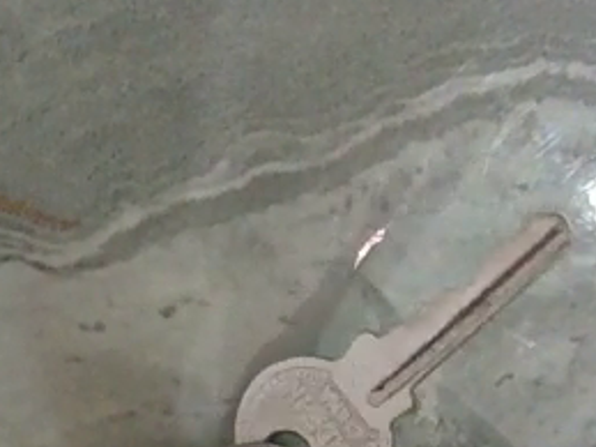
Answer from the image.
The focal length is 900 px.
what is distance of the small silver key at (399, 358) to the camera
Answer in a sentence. It's about 3.9 in away.
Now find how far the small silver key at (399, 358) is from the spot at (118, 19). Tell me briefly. Roughly 1.8 in in a straight line.
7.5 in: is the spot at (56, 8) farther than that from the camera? no
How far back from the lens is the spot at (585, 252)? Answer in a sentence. That's 4.0 in.
